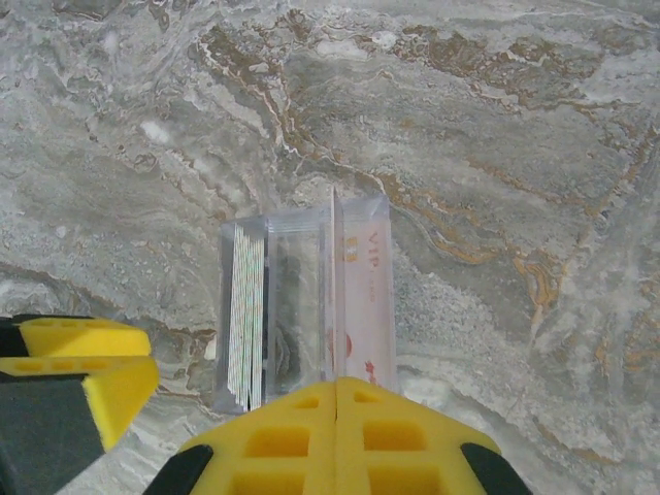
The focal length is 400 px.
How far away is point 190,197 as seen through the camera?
11.61 inches

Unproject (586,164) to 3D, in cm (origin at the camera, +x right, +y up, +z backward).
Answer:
(13.9, 4.6, -21.8)

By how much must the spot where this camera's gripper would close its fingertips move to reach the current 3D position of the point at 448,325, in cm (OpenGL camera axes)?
(6.4, -0.8, -13.1)

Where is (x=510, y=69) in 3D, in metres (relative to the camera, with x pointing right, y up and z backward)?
(0.108, 0.107, -0.240)

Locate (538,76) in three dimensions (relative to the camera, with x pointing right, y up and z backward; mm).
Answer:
(122, 100, -234)

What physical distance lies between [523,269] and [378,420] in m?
0.176

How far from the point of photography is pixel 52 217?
1.100 feet

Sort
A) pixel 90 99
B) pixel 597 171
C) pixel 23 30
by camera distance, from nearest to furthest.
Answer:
pixel 597 171
pixel 90 99
pixel 23 30

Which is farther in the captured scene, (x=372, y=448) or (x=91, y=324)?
(x=91, y=324)

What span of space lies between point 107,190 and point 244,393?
8.65 inches

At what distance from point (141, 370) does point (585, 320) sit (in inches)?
8.73

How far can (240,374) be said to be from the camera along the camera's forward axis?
0.198 metres

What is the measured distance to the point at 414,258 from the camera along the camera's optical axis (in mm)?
237

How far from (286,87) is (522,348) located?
22.7 centimetres

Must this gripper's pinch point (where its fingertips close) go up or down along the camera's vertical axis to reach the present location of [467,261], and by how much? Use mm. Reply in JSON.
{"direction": "up", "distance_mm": 28}

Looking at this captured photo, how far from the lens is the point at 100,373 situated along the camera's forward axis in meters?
0.170

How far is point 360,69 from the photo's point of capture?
0.271 m

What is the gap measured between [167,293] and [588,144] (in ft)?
0.920

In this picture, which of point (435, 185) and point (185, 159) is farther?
point (185, 159)

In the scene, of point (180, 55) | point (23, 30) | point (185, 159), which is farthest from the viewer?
point (23, 30)

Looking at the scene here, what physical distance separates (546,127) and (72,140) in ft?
1.199

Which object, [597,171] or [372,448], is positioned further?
[597,171]

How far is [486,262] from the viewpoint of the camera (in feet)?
0.736

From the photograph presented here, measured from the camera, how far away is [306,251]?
0.258 metres

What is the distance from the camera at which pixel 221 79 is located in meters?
0.306

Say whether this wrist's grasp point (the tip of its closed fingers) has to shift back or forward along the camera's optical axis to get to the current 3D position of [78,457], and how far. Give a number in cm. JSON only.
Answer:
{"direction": "forward", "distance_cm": 7.2}

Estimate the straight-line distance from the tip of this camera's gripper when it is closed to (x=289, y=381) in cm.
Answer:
16.2
